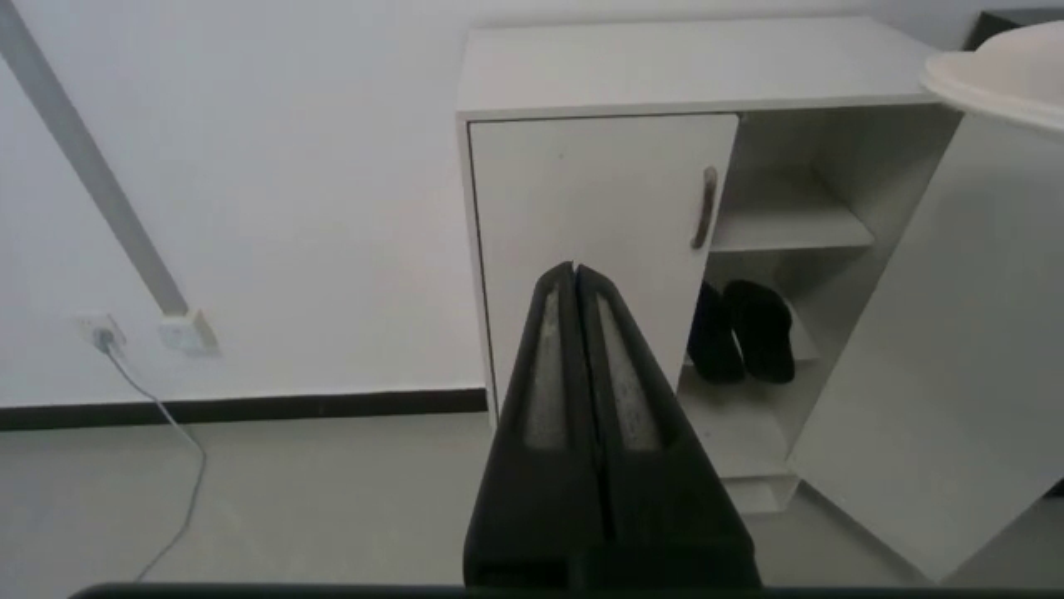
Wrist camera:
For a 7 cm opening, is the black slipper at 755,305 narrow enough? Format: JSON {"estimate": false}
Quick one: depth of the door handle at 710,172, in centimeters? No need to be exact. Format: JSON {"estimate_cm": 59}
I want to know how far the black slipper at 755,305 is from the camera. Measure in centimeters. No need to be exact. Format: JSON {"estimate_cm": 97}
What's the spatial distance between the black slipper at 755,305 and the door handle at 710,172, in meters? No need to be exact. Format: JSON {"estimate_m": 0.46}
